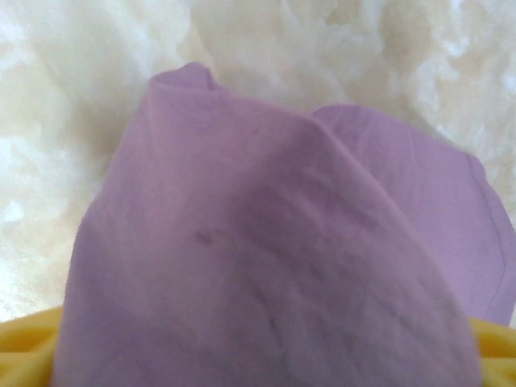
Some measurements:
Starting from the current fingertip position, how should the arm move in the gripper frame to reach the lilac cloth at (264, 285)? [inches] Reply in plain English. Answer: 0.1 inches to the right, 1.2 inches up and 0.9 inches back.
